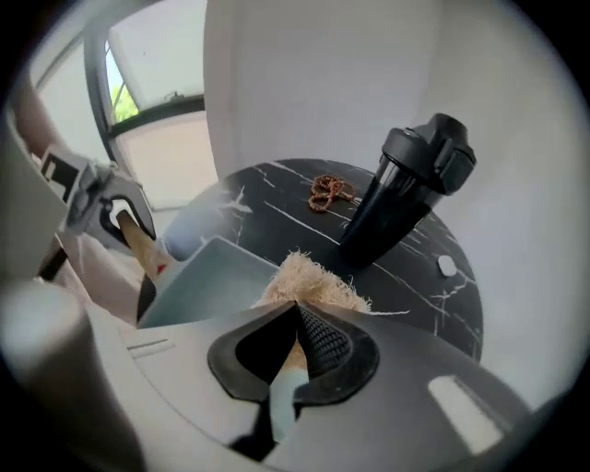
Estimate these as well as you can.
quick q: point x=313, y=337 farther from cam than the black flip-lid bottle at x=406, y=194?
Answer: No
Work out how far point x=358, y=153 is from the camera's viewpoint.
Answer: Approximately 69.9 centimeters.
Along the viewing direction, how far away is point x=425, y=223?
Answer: Its depth is about 31.7 centimeters.
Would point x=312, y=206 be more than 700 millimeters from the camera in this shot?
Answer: No
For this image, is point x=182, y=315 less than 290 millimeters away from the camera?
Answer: Yes
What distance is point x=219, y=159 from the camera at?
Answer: Point x=219, y=159 sits about 57.7 centimeters away.
